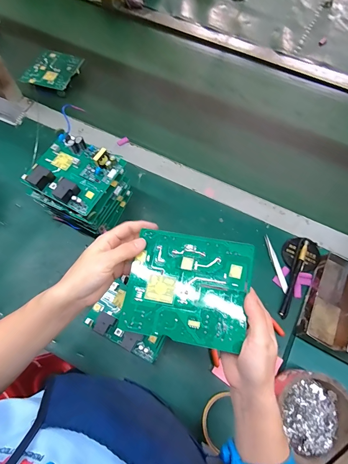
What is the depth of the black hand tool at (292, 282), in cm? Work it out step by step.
Edge pixels: (305, 239), (281, 317)
True size parallel to the image plane ≈ 15.1 cm
Apparent size = √((305 − 281)² + (317 − 239)²) = 82 px
Focal length ≈ 270 px
Depth = focal length × true size ÷ apparent size = 270 × 15.1 ÷ 82 = 49.7 cm
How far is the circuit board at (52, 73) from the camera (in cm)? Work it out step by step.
Edge pixels: (19, 80), (84, 60)
True size parallel to the image plane ≈ 17.1 cm
Apparent size = √((84 − 19)² + (80 − 60)²) = 68 px
Depth = focal length × true size ÷ apparent size = 270 × 17.1 ÷ 68 = 67.9 cm
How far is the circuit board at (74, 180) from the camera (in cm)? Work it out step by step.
Edge pixels: (41, 155), (123, 199)
True size parallel to the image plane ≈ 15.0 cm
Apparent size = √((123 − 41)² + (199 − 155)²) = 93 px
Depth = focal length × true size ÷ apparent size = 270 × 15.0 ÷ 93 = 43.5 cm
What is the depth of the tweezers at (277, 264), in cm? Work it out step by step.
Edge pixels: (265, 235), (286, 292)
True size parallel to the image plane ≈ 11.7 cm
Apparent size = √((286 − 265)² + (292 − 235)²) = 61 px
Depth = focal length × true size ÷ apparent size = 270 × 11.7 ÷ 61 = 51.8 cm
